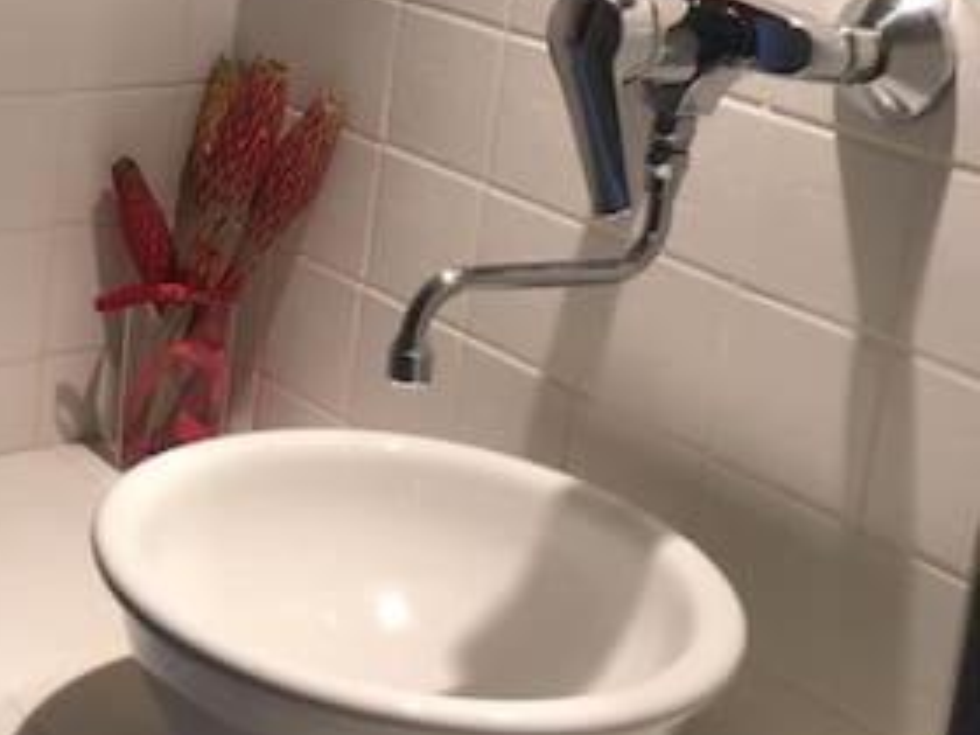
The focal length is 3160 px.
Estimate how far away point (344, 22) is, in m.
1.939
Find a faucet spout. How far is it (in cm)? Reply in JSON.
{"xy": [547, 274], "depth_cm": 164.5}
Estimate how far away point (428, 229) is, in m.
1.874
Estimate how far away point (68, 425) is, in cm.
204.6
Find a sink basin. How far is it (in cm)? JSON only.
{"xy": [411, 642], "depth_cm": 169.6}
